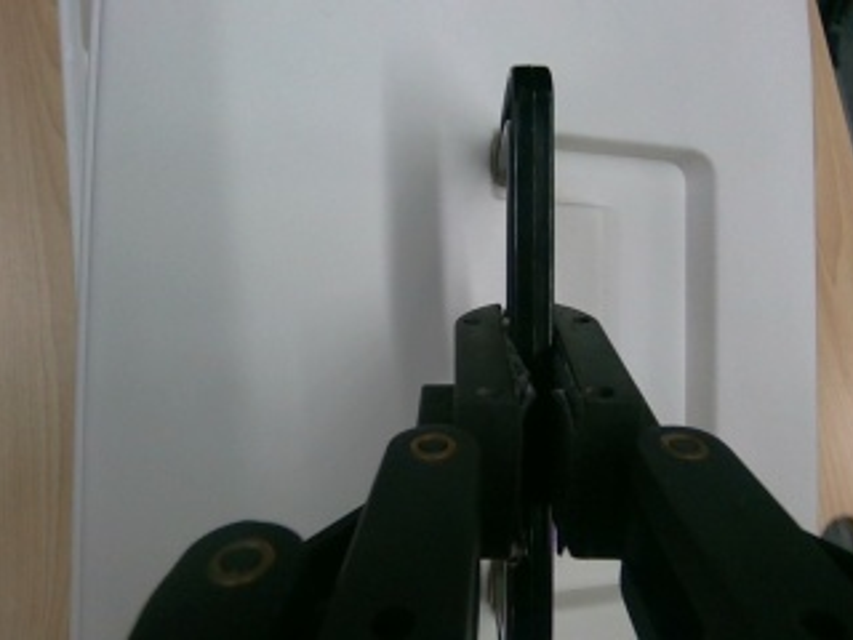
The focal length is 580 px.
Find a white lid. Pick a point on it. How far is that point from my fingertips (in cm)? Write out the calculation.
Where the fingertips would meet: at (519, 353), depth ~ 11.2 cm
White lid: at (283, 268), depth ~ 16.2 cm
Forward = object depth - fingertip depth = 16.2 - 11.2 = 5.0 cm
Right of the fingertips ~ -6.2 cm
Down from the fingertips ~ -2.1 cm
Total distance = sqrt(forward**2 + right**2 + down**2) = sqrt(5.0**2 + (-6.2)**2 + (-2.1)**2) = 8.2 cm
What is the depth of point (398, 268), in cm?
17.2
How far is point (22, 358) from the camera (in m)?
0.27
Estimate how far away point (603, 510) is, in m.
0.08
